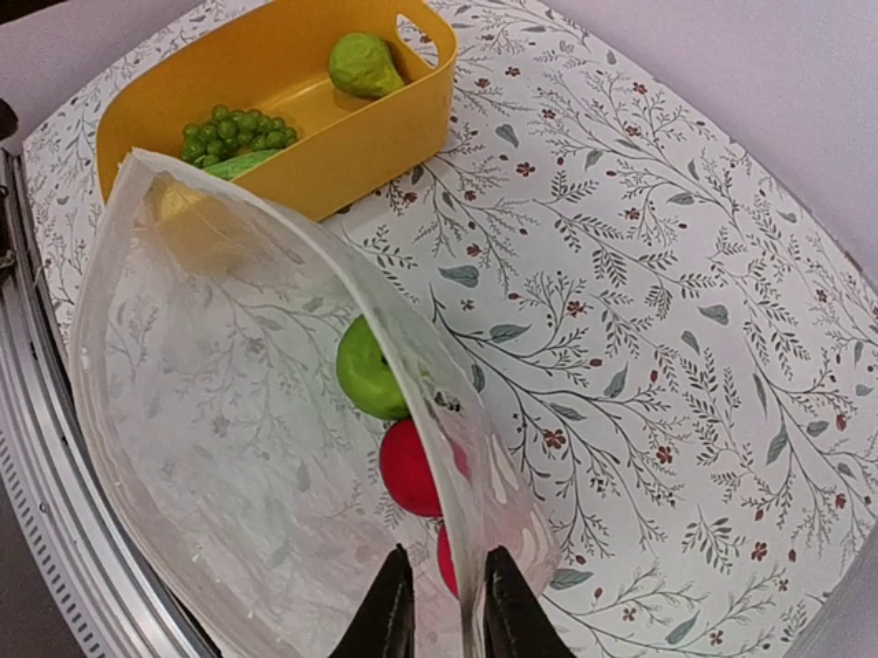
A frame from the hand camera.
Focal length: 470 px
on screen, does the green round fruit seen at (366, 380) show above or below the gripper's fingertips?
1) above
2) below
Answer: 1
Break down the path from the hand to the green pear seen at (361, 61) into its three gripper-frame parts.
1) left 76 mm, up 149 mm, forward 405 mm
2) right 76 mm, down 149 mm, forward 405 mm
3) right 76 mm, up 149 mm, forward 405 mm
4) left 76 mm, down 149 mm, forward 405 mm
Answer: 1
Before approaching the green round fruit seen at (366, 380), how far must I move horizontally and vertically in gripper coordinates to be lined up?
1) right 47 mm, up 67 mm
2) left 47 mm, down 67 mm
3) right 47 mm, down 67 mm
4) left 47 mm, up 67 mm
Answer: 2
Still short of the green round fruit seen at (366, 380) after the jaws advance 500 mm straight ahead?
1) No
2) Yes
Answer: 1
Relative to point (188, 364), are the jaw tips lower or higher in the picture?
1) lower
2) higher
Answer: 1
